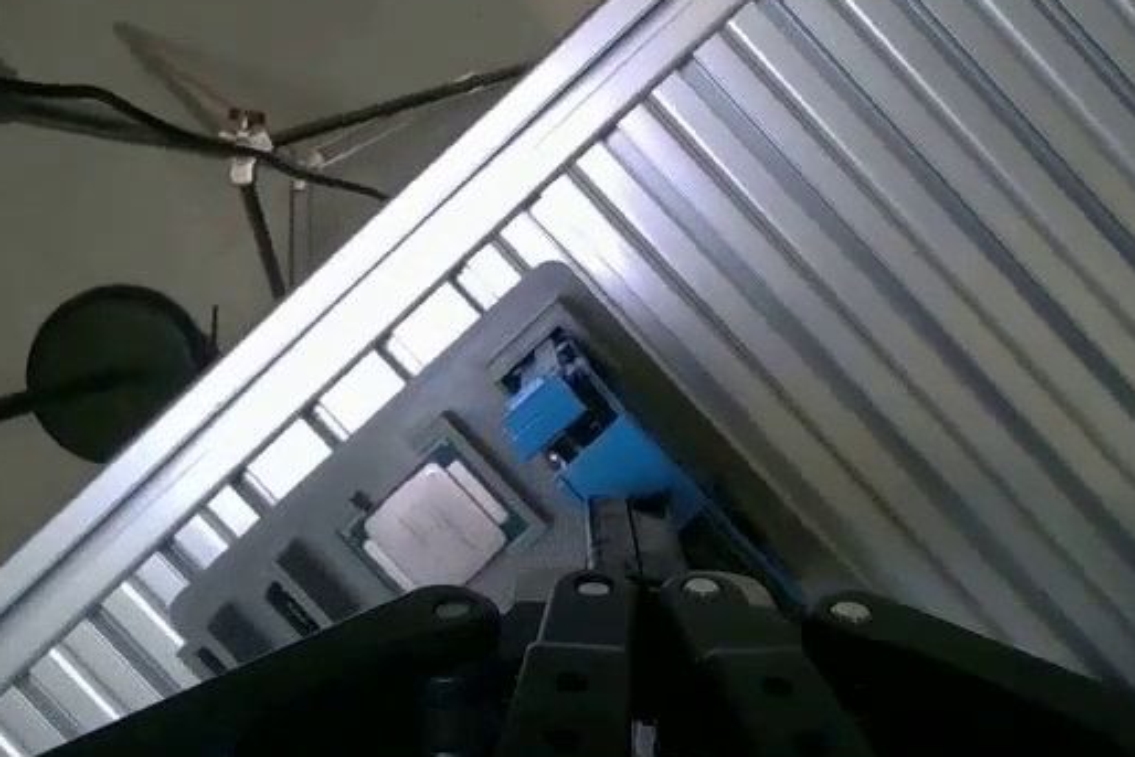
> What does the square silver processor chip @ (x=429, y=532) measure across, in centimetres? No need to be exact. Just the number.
4
